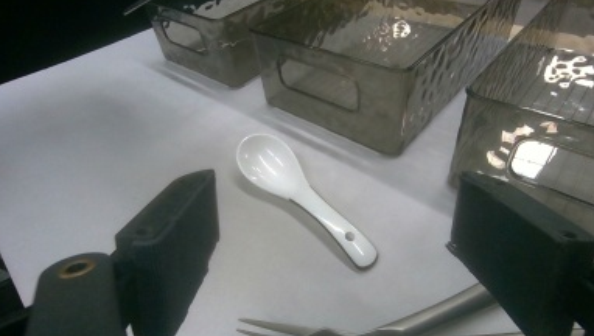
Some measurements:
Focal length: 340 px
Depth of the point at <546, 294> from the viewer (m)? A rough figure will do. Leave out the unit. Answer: 0.07
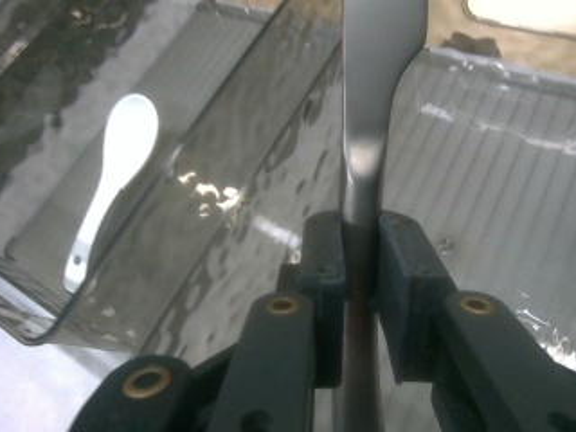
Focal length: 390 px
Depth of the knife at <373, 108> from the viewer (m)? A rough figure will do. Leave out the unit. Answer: 0.08
